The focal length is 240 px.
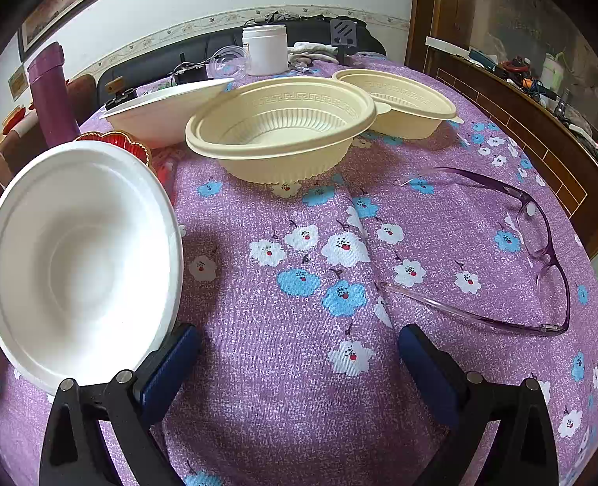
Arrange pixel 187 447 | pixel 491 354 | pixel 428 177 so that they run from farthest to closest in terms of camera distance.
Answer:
1. pixel 428 177
2. pixel 491 354
3. pixel 187 447

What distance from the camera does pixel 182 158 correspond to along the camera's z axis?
20.6cm

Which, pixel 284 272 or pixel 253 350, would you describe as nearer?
pixel 253 350

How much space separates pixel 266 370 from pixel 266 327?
2.2cm

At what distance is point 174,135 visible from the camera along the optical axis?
182mm

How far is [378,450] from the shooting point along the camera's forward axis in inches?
2.89

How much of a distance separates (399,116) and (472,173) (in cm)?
8.7

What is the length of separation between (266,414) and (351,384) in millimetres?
42

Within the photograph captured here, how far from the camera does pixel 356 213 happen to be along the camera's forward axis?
0.148 metres

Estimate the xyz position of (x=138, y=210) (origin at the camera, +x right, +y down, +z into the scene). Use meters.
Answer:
(-0.083, -0.018, 0.103)

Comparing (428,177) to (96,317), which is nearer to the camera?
(96,317)

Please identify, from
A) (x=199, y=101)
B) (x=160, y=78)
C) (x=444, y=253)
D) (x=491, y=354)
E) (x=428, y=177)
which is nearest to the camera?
(x=491, y=354)

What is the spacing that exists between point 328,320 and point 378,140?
192mm

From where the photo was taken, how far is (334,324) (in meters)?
0.115

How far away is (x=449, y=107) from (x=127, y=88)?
168.7 centimetres

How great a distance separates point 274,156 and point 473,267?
14.6 cm

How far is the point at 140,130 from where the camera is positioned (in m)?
0.163

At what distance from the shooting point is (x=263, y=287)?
0.128 metres

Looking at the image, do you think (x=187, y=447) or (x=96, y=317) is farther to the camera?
(x=96, y=317)

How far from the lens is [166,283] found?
0.095 meters

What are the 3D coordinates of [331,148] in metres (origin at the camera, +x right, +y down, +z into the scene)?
(0.019, -0.056, 0.134)

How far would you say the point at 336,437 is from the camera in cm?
8.0

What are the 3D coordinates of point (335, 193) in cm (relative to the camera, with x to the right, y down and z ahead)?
(2.4, -3.3, 15.7)
